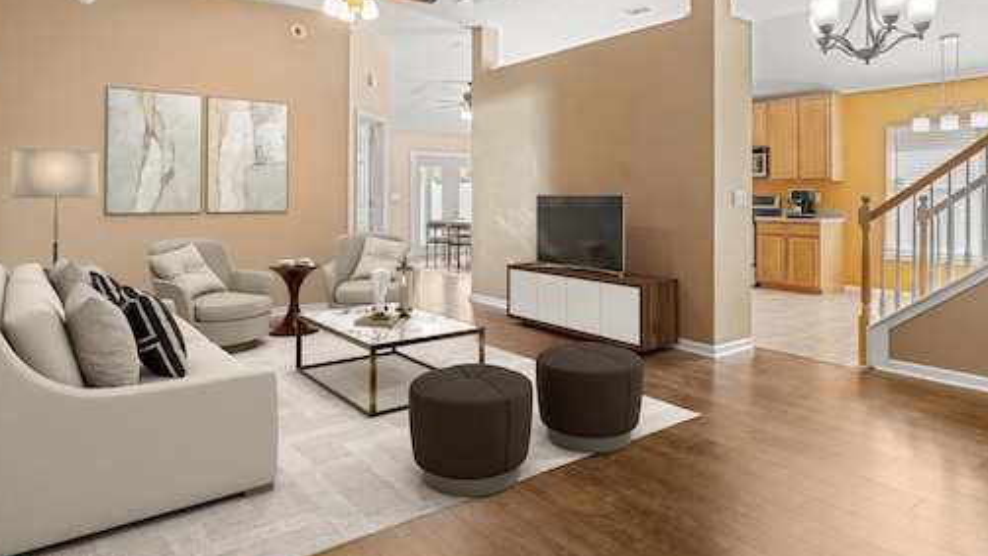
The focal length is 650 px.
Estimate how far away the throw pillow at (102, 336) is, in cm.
244.2
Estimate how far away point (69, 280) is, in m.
3.283
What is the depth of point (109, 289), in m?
3.191
